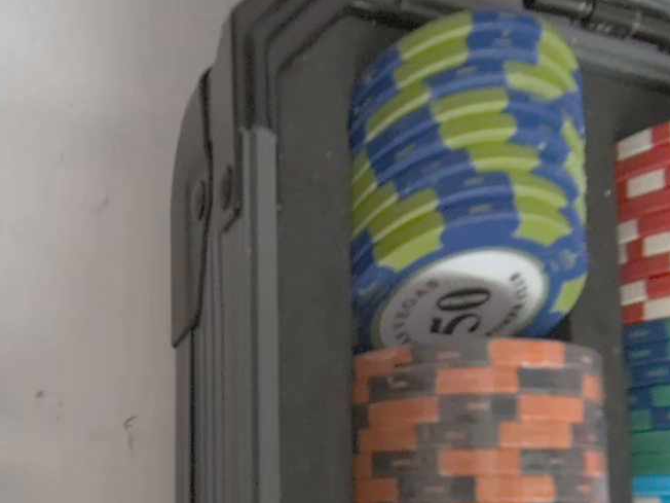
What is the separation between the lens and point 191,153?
4.88 inches

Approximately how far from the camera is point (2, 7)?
13.3 centimetres

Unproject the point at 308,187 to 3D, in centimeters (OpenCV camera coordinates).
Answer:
(-0.4, -0.8, 10.1)

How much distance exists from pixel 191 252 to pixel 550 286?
55 millimetres

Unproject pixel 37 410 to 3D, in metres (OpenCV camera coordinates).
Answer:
(-0.055, 0.027, 0.118)

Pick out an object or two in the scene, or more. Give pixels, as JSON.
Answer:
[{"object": "ribbed grey case", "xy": [227, 499]}]

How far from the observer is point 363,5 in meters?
0.117

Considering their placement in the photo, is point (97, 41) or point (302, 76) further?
point (97, 41)

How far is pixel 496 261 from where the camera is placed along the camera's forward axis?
99 mm

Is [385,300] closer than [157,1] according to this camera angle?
Yes

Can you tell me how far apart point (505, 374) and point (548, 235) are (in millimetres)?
23

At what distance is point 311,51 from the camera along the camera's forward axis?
4.32 inches

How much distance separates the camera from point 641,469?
0.387 feet

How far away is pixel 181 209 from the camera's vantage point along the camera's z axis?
132 millimetres

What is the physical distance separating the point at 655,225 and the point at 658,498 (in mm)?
43

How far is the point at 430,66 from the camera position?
10.9 cm

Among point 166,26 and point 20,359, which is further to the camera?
point 166,26

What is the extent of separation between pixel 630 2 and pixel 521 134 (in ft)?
0.147
